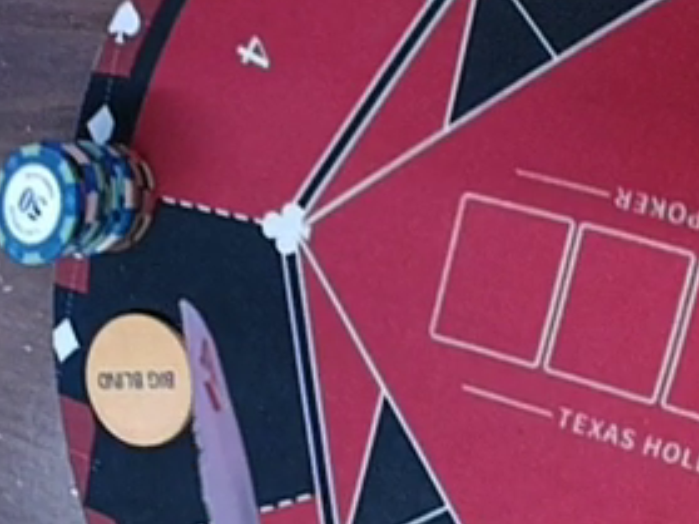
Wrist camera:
Operator: Estimate how far from the lens point (650,126) is.
Robot: 23.8 centimetres
Operator: what is distance between point (221,219) and point (559,6)
Robot: 13.2 centimetres
Operator: Measure point (359,1) to point (479,485), straight line.
Robot: 16.0 centimetres
Operator: How long would a straight line from point (334,134) to point (439,447) be?
Robot: 10.6 centimetres
Operator: So how far away from us is point (359,1) in this picture?
Robot: 27.2 centimetres
Operator: Guess how far point (221,219) is from the lens.
Robot: 29.1 centimetres
